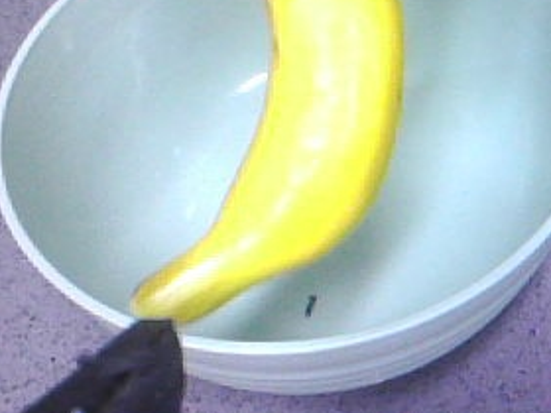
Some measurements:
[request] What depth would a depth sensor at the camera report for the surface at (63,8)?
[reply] Relative to the camera, the surface at (63,8) sits at a depth of 13.6 in.
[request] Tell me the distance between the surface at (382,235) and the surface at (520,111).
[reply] A straight line from the surface at (382,235) to the surface at (520,111) would be 2.8 in long.
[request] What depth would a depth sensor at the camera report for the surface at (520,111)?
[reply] The estimated depth of the surface at (520,111) from the camera is 13.9 in.
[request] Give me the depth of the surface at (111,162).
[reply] The camera sees the surface at (111,162) at a depth of 14.4 in.
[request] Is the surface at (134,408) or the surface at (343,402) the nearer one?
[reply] Of the surface at (134,408) and the surface at (343,402), the one in front from the camera's view is the surface at (134,408).
